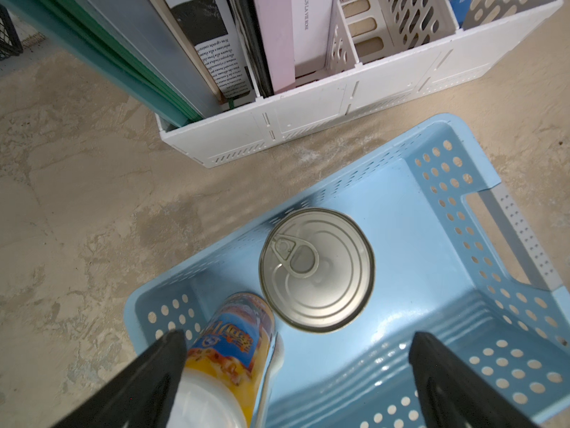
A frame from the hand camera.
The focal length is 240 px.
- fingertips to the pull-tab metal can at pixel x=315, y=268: 56 mm.
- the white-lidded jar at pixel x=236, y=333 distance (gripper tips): 94 mm.
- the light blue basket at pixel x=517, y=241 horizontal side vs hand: Right.
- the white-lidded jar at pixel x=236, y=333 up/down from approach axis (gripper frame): Down by 64 mm.
